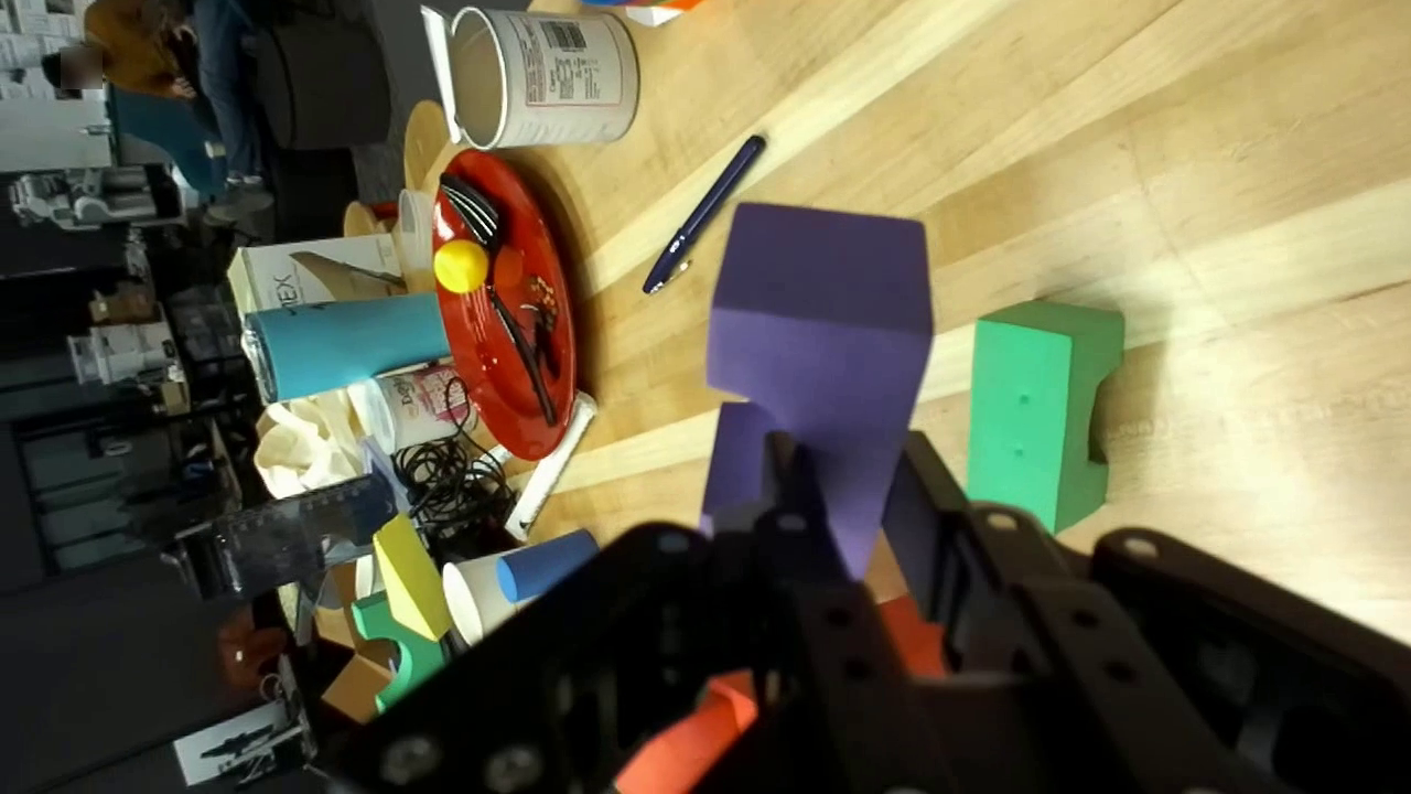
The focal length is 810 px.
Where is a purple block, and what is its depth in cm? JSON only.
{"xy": [826, 353], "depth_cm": 14.7}
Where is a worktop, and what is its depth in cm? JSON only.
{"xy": [1267, 222], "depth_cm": 24.5}
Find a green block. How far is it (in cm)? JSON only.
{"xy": [1020, 425], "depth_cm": 28.6}
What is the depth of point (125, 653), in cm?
500.1
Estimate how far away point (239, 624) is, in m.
5.385
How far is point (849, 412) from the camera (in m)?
0.153
